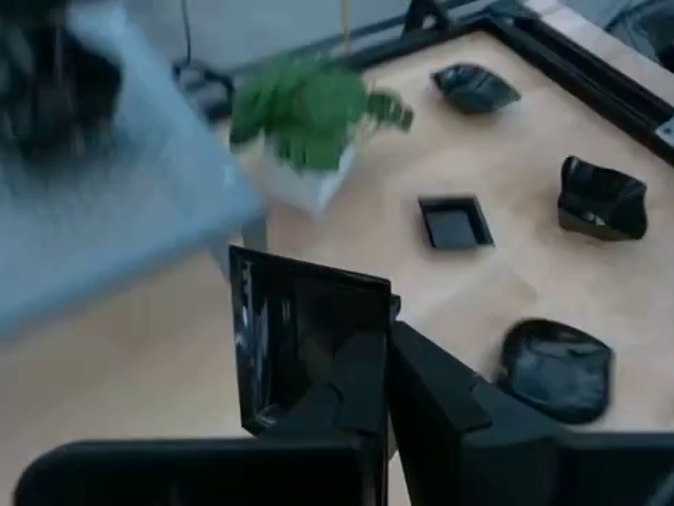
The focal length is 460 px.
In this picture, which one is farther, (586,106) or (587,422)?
(586,106)

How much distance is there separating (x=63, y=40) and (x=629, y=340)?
19.04 inches

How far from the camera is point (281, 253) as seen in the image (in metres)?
0.415

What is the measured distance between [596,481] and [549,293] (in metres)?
0.425

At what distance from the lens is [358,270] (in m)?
0.415

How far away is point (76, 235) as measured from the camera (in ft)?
0.739

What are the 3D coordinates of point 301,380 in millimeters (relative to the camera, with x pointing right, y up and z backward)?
(-10, -35, -125)

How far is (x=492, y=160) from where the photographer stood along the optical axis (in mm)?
514

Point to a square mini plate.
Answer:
[306,338]

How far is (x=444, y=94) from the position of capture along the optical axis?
0.569 meters

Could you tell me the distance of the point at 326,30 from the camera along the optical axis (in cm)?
210.1

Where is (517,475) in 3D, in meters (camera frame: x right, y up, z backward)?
(0.017, -0.021, -0.043)

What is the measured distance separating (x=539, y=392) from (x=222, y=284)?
10.69 inches

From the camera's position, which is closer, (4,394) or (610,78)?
(4,394)

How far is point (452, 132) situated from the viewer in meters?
0.533

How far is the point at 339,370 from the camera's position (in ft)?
0.259

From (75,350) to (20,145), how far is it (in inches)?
6.80

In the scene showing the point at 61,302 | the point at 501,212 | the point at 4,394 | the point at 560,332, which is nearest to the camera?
the point at 61,302
